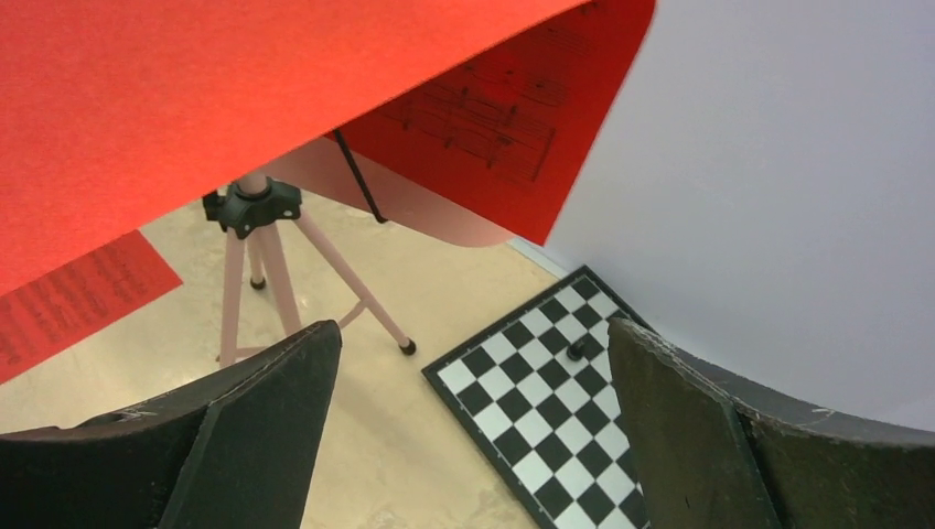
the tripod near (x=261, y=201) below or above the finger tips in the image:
above
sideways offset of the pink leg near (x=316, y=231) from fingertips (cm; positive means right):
-14.6
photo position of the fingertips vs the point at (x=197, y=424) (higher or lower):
higher
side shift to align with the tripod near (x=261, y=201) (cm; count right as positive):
-16.1
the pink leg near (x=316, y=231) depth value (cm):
44.5
